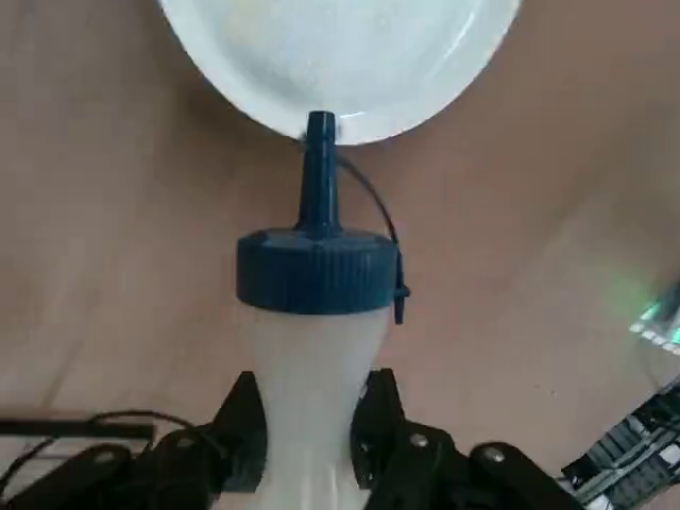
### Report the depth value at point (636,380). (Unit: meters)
Its depth is about 0.621 metres.

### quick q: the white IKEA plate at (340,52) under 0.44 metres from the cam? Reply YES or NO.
YES

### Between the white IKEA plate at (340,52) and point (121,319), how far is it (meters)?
approx 0.223 metres

